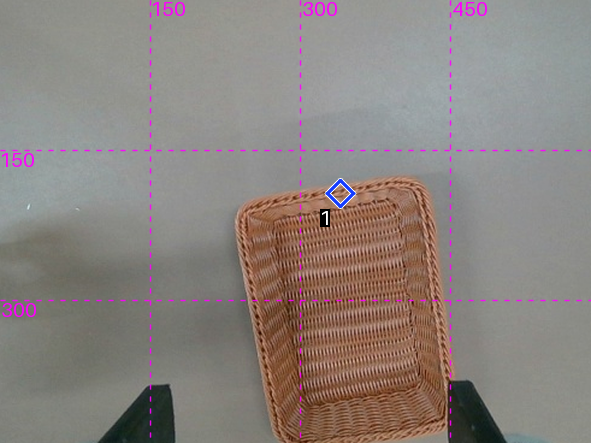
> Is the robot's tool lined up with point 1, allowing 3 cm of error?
No.
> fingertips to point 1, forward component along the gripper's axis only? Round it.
42 cm.
